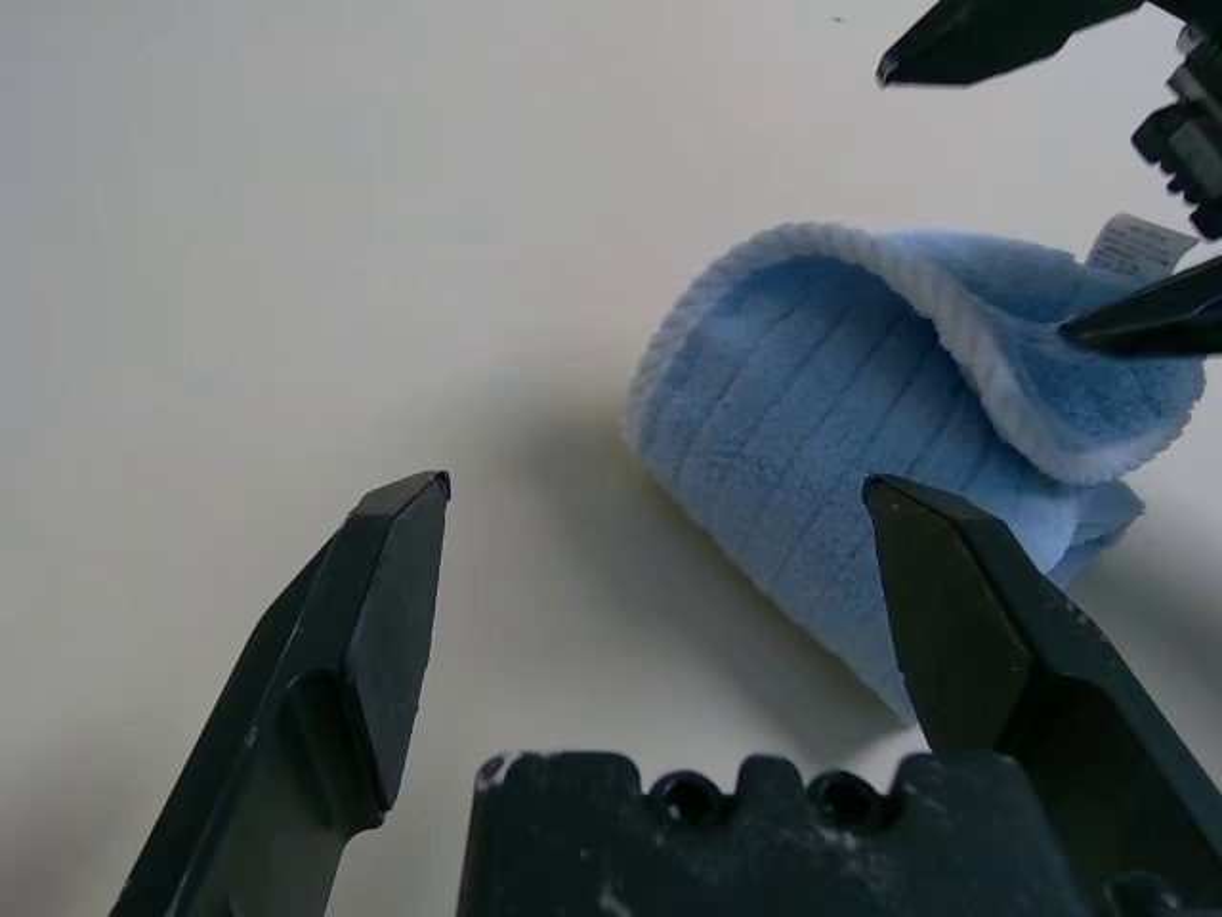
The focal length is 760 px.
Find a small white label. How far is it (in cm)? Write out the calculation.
Position in the image: (1140, 241)
Opposite edges: (1132, 278), (1151, 224)
Apparent size = √((1151 − 1132)² + (278 − 224)²) = 57 px
Physical size ≈ 1.4 cm
Depth = focal length × physical size / apparent size = 760 × 1.4 / 57 = 18.7 cm
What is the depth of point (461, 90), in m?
0.329
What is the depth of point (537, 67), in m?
0.347
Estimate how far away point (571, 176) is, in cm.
31.0
